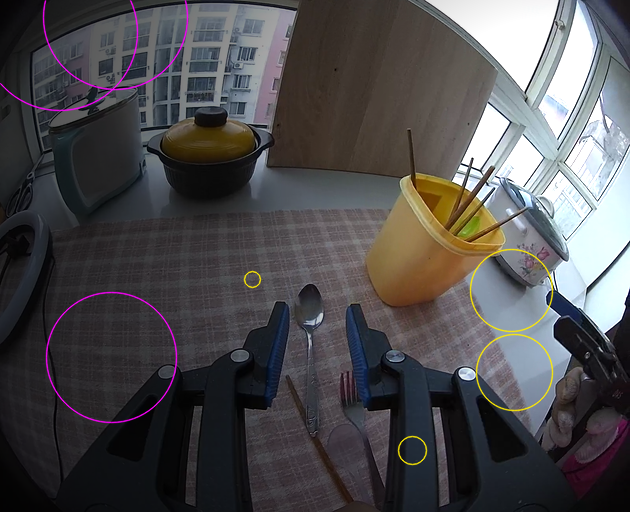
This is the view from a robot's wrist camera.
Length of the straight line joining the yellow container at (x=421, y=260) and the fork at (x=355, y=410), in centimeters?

16.9

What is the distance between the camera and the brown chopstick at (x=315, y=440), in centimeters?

17.6

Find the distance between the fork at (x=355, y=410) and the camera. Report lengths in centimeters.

20.5

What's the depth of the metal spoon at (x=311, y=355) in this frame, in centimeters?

23.4

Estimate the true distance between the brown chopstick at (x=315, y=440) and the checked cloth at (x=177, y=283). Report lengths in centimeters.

22.1

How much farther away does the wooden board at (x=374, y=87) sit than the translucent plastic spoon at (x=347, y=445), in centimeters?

20.2

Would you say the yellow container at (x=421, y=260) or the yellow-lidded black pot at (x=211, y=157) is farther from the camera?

yellow-lidded black pot

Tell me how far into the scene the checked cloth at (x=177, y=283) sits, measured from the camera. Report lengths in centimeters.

24.2

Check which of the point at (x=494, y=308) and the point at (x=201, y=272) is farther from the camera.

point at (x=494, y=308)

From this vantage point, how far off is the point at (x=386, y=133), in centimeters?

46.5

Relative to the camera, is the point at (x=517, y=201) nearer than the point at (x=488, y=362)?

no

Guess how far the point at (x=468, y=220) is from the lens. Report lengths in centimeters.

27.8

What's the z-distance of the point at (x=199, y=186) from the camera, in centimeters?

30.6

